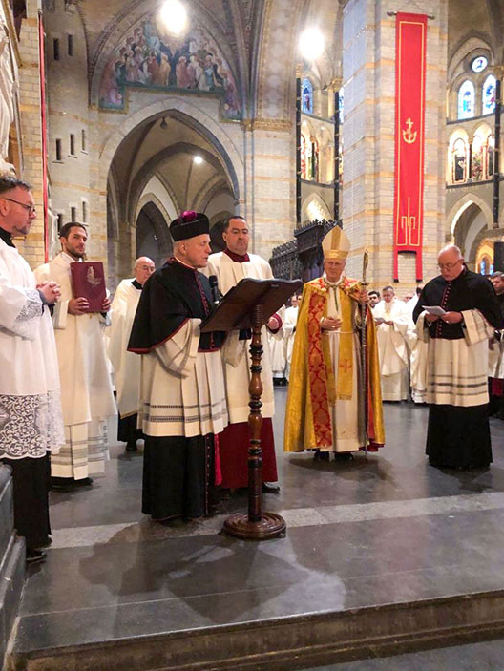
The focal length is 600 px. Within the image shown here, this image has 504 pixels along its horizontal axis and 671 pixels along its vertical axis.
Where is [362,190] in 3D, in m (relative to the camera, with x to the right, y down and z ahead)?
(2.18, -2.86, 11.92)

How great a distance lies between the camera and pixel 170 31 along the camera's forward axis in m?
18.6

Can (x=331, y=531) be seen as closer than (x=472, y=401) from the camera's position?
Yes

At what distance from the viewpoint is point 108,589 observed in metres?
2.59

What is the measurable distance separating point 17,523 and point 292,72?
62.2ft

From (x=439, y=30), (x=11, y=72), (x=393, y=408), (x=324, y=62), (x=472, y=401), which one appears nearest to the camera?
(x=472, y=401)

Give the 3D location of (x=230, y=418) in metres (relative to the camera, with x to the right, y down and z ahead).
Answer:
(-0.14, 0.54, 3.92)

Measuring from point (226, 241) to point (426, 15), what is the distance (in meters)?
9.83

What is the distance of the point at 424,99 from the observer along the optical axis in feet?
38.6

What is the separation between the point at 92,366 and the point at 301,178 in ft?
58.5

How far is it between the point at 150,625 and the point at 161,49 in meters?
19.3

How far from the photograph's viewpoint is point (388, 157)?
38.5ft

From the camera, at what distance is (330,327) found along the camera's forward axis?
4.90m

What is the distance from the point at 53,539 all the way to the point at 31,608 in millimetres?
828

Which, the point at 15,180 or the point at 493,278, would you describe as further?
the point at 493,278

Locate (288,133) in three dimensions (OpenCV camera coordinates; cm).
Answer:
(118, -647, 1936)

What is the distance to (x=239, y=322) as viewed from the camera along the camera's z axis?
10.9 feet

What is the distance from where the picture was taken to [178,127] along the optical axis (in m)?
23.5

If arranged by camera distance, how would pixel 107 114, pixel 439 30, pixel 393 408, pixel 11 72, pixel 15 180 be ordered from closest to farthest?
pixel 15 180 < pixel 11 72 < pixel 393 408 < pixel 439 30 < pixel 107 114

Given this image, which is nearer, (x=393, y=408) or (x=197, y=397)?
(x=197, y=397)

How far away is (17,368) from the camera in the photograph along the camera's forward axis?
2.73 m

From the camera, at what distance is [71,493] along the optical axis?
4191 millimetres

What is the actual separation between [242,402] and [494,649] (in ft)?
6.71
